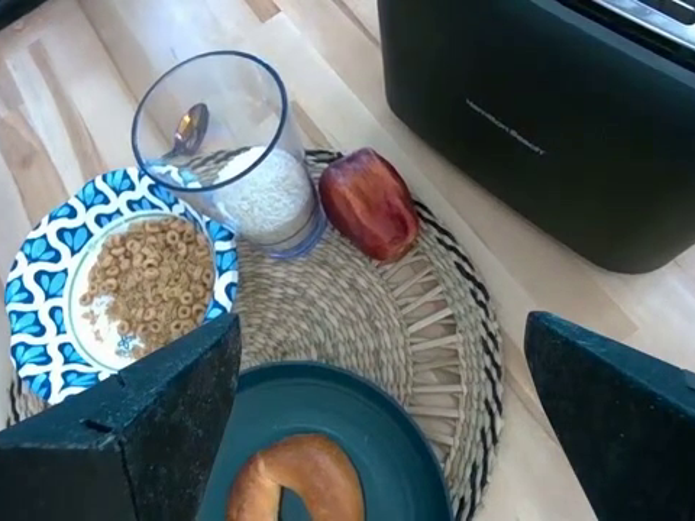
> In terms of distance from the camera, does the plate seen at <367, 420> exceed the spot at <685, 437>? True or false?
True
> Distance, the spot at <365, 149> to the plate seen at <367, 420>?
188 mm
> how far apart the spot at <359, 41> and the spot at <34, 277>
344 mm
> I wonder if the spot at <414, 431> is further away from the camera than the spot at <34, 277>. True or false?
False
> Find the distance between the spot at <365, 149> and the camera.
339 mm
> The spot at <371, 194> from the spot at <419, 453>, distance?
170 mm
